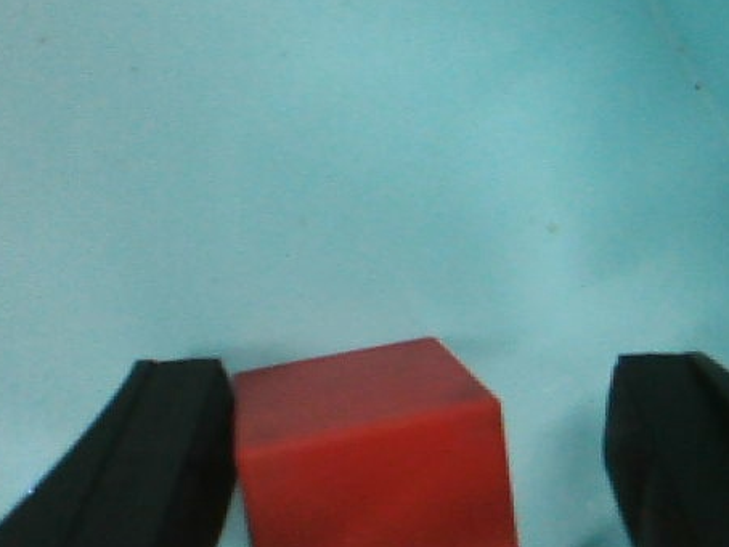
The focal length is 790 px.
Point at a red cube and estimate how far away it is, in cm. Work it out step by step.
Pixel: (373, 454)
Edge pixels: (246, 501), (506, 468)
Span in the image = sqrt((506 - 246)^2 + (501 - 468)^2) = 262 px
Physical span: about 3.3 cm
Distance from the camera = focal length * physical span / span in the image = 790 * 3.3 / 262 = 10.0 cm
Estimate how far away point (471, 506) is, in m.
0.10
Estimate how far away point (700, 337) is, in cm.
16.3
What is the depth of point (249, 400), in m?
0.12
